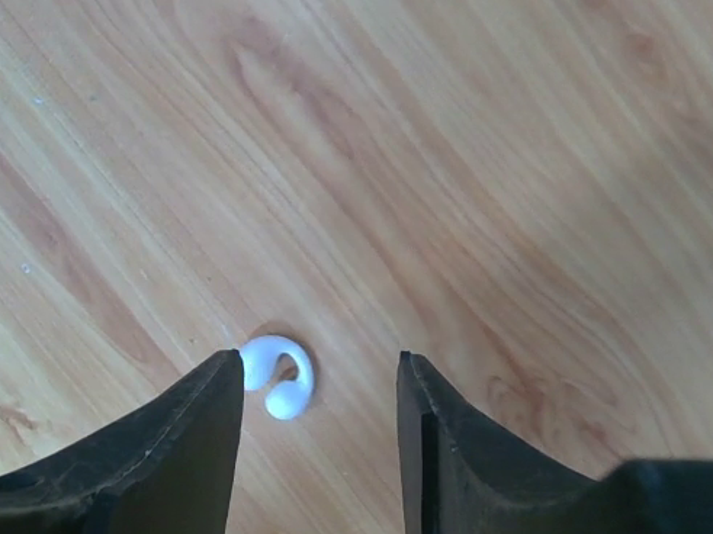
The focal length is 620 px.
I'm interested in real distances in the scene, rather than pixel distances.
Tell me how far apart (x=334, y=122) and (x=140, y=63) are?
62 millimetres

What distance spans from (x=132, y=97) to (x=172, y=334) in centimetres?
7.7

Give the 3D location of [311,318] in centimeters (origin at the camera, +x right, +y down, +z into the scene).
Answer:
(-1.4, 1.6, 19.7)

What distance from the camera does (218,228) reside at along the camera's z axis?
7.71 inches

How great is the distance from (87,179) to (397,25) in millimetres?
108

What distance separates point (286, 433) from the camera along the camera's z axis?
0.683 ft

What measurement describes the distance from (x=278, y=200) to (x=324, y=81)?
0.037 meters

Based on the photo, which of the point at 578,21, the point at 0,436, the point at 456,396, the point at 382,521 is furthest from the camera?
the point at 0,436

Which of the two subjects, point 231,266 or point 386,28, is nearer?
point 386,28

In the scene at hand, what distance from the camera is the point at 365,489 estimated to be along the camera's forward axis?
208 millimetres

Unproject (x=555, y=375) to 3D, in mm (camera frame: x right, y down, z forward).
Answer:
(60, 33, 188)

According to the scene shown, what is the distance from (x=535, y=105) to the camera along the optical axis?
0.565 ft

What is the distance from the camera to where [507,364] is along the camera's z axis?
0.622ft

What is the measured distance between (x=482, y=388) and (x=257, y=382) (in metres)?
0.070

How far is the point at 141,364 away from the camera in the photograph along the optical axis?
0.696 ft

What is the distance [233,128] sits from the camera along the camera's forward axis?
0.188 metres

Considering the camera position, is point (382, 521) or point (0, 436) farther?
point (0, 436)

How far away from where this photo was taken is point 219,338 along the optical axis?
20.4cm

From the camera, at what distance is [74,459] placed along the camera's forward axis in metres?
0.082

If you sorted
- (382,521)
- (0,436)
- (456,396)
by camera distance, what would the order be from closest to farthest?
(456,396) < (382,521) < (0,436)

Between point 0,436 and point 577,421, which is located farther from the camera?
point 0,436

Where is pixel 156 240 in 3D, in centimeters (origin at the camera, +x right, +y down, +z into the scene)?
(-6.5, -0.9, 20.0)

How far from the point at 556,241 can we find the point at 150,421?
0.125m
